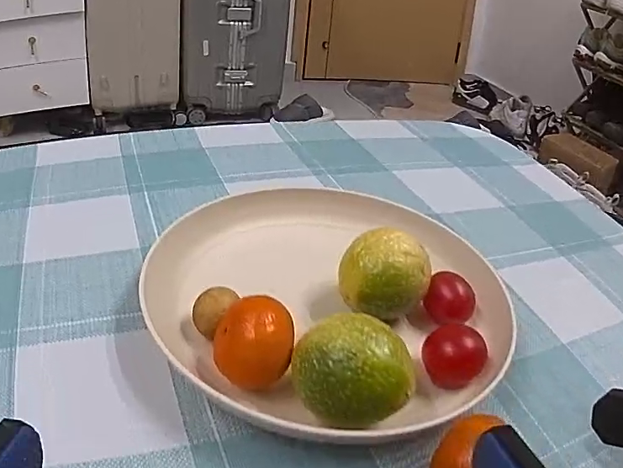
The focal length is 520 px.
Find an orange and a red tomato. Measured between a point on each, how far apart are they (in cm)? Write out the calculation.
Orange: pixel (253, 342), depth ≈ 21.4 cm
Red tomato: pixel (454, 349), depth ≈ 22.8 cm
Difference across the image ≈ 9.4 cm
Depth difference = 22.8 − 21.4 = 1.4 cm
Distance = √(difference across the image² + depth difference²) = √(9.4² + 1.4²) = 9.5 cm
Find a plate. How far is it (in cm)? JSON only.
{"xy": [277, 243], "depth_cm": 32.8}
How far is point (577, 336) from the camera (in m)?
0.280
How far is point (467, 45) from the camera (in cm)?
232.1
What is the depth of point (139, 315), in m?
0.278
